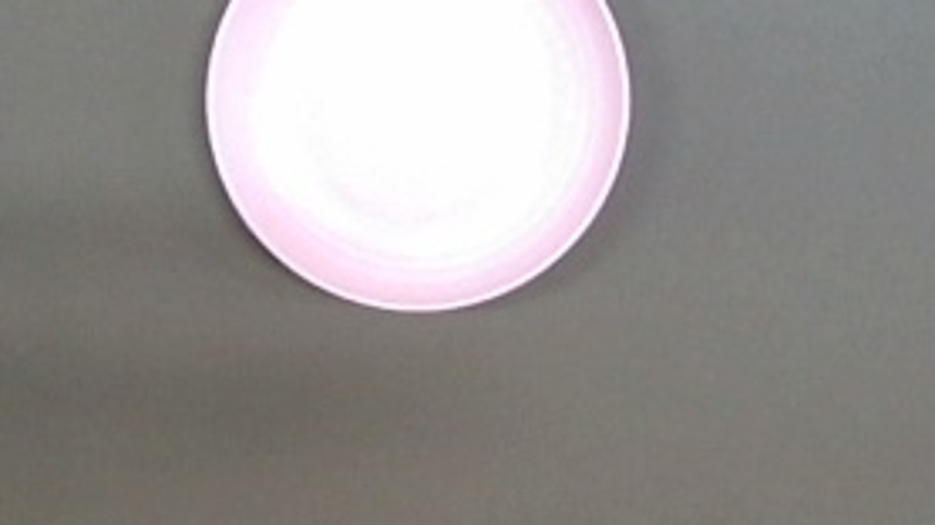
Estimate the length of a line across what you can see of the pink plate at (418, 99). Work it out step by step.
Physical span ≈ 19.7 cm
Opposite edges: (206, 100), (630, 100)
Span in the image = 630 - 206 = 424 px
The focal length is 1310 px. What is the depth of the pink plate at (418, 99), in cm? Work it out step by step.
Distance from the camera = focal length · physical span / span in the image = 1310 · 19.7 / 424 = 60.9 cm
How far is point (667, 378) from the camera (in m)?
0.646
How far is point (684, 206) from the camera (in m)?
0.632
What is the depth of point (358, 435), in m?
0.652
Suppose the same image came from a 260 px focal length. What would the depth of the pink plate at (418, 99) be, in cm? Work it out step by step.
Distance from the camera = focal length · physical span / span in the image = 260 · 19.7 / 424 = 12.1 cm
